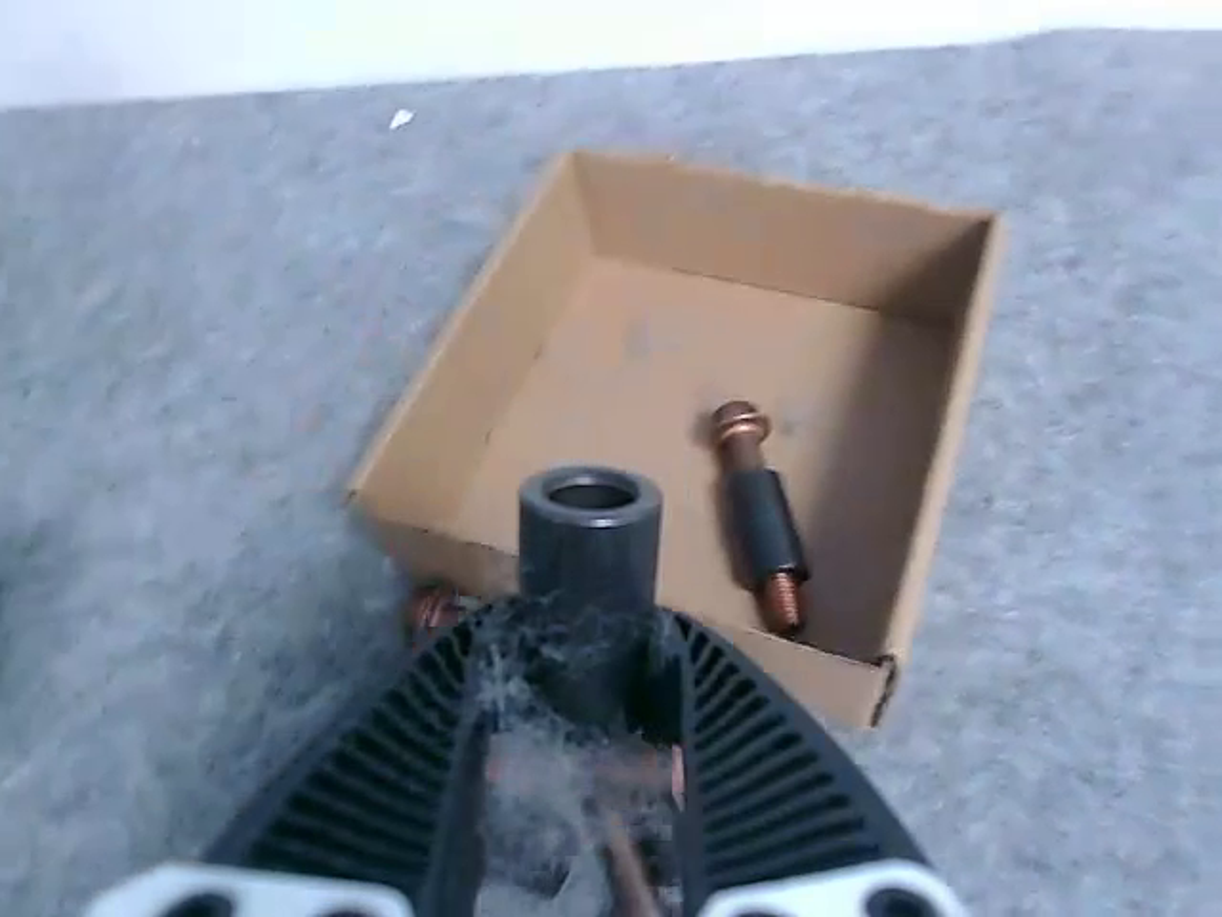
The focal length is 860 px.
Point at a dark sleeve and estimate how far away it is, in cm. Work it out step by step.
Location: (592, 520)
Endpoints: (521, 534), (660, 543)
Apparent span = √((660 - 521)² + (543 - 534)²) = 139 px
Real span ≈ 1.8 cm
Depth = focal length × real span / apparent span = 860 × 1.8 / 139 = 11.1 cm
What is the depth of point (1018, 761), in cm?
22.5
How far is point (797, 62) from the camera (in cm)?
40.8
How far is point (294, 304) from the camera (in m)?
0.35
